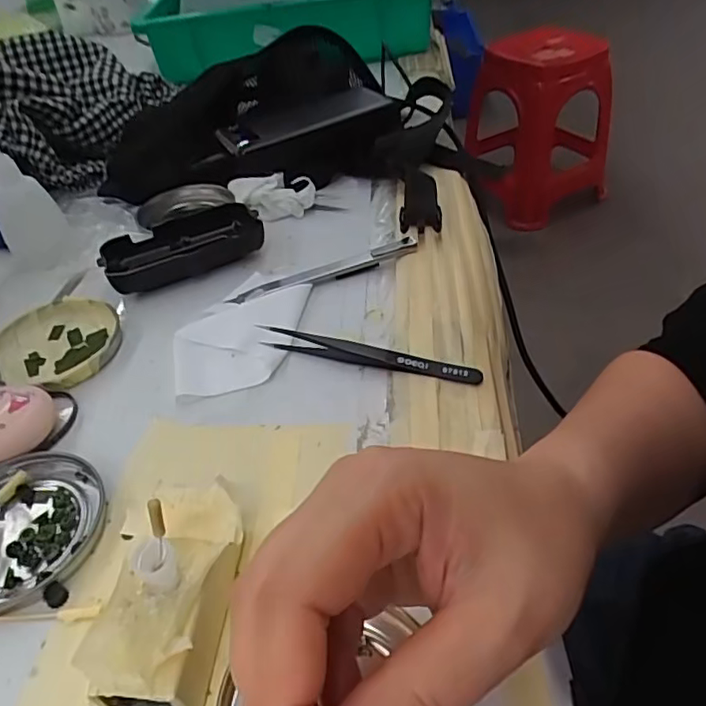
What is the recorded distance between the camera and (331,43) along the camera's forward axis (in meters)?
0.552

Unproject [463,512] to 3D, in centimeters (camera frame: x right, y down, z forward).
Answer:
(3.0, 4.3, 15.7)

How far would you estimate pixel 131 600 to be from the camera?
0.210 metres

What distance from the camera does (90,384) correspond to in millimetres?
343

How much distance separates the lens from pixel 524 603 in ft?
0.491

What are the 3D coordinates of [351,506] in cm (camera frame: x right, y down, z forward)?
(-0.1, 4.0, 15.2)

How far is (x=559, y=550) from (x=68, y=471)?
9.58 inches

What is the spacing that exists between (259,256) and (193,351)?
10.4 cm

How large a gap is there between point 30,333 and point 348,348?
21.2 cm

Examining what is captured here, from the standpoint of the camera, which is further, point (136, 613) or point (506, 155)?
point (506, 155)

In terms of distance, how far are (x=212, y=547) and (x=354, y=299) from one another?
0.662 ft

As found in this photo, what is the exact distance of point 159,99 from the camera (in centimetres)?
64.6

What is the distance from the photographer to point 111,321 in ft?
1.235

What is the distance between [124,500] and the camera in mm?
279

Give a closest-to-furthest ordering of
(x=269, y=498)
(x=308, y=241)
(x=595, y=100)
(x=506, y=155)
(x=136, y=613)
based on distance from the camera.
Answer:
(x=136, y=613) → (x=269, y=498) → (x=308, y=241) → (x=595, y=100) → (x=506, y=155)

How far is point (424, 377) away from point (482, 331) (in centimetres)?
5.3

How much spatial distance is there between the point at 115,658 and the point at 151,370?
187mm

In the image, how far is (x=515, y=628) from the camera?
0.147 metres

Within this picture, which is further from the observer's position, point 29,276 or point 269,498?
point 29,276

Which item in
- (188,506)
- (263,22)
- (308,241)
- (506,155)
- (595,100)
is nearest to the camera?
(188,506)

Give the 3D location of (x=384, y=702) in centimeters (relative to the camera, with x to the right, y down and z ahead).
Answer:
(0.7, 8.2, 13.7)

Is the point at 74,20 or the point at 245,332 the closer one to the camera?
the point at 245,332

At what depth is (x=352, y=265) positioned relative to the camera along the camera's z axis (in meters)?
0.395
